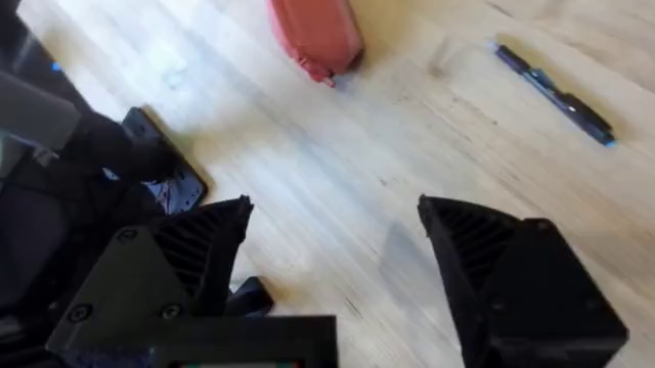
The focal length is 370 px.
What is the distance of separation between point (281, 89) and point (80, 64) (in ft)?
1.435

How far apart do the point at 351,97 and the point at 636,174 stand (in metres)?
0.277

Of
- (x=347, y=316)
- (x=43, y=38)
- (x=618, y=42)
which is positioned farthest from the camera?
(x=43, y=38)

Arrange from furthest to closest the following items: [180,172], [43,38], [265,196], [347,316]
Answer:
[43,38]
[180,172]
[265,196]
[347,316]

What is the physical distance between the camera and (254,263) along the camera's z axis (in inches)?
18.69

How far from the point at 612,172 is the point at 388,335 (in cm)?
26.0

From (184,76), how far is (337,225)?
329mm

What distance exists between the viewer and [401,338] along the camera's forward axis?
0.388 meters

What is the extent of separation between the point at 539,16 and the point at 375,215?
0.252 metres

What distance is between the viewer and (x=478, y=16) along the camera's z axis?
0.381 metres

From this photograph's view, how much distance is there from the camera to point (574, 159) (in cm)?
33.5

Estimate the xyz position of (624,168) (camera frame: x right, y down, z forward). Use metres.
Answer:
(0.250, -0.009, 0.319)

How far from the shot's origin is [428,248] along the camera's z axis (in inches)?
15.05

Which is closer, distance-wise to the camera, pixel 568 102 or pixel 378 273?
pixel 568 102

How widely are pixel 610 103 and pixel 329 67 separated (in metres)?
0.263

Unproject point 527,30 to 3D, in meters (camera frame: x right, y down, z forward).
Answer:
(0.188, -0.144, 0.360)

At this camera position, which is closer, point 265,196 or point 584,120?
point 584,120

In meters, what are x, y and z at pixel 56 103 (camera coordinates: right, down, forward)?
(-0.286, -0.078, 0.389)

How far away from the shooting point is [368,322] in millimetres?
404

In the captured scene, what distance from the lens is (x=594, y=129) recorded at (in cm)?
32.6

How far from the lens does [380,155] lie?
41.3cm

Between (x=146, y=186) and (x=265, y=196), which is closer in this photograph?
(x=265, y=196)

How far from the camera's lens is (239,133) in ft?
1.642
